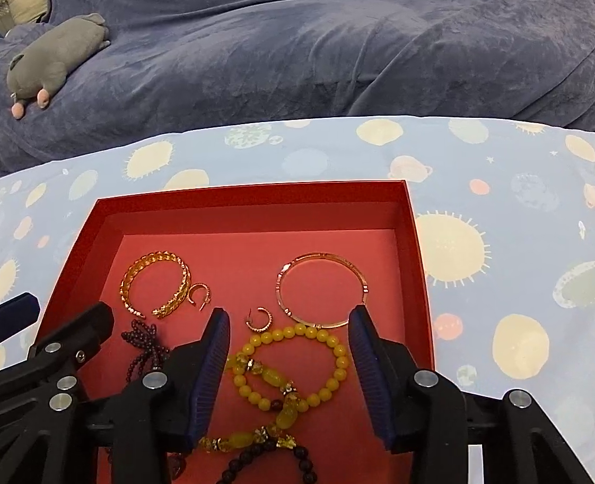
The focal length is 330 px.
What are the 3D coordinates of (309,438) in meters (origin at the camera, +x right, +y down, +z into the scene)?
(0.008, 0.110, 0.161)

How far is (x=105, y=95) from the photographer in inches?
27.19

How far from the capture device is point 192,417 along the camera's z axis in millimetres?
69

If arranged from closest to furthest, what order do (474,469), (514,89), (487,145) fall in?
(474,469) → (487,145) → (514,89)

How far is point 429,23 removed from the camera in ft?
2.062

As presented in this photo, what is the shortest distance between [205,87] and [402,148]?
21.99 inches

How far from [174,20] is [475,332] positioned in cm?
119.7

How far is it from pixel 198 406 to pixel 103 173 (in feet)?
1.177

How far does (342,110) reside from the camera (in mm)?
715

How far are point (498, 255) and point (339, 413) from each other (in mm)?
159

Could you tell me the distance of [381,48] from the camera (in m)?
0.614

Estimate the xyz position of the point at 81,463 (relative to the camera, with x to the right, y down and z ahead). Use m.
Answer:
(-0.049, 0.052, 0.051)

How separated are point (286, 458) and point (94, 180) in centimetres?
35.3

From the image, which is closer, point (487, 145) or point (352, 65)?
point (487, 145)

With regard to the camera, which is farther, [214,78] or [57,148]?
[57,148]

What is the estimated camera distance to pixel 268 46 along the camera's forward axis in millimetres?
640

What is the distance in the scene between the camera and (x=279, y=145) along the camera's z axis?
0.315 meters

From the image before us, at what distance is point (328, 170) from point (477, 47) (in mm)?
626

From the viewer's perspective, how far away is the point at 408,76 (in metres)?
0.641

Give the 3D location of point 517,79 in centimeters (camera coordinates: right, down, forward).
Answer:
(54.1, -39.0, 59.6)

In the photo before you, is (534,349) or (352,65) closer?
(534,349)

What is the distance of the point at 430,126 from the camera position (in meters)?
0.308

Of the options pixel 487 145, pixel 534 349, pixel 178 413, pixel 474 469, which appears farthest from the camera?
pixel 487 145
